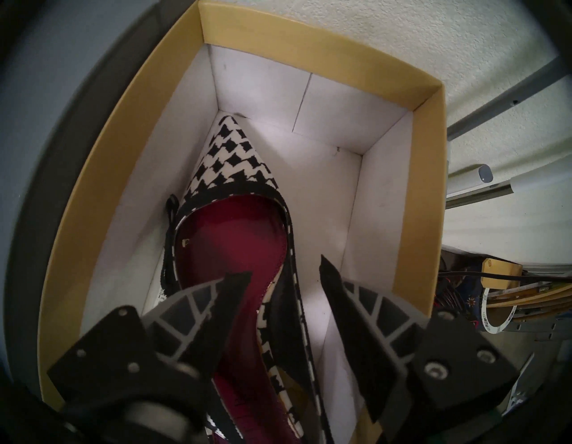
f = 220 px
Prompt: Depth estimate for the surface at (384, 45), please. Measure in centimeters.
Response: 16 centimeters

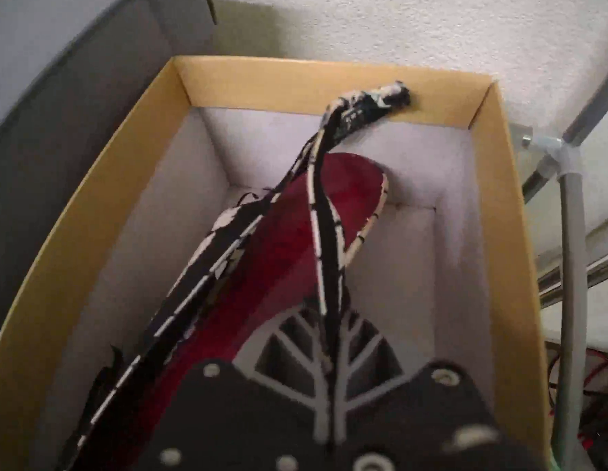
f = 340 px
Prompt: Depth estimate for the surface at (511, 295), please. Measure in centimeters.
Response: 9 centimeters

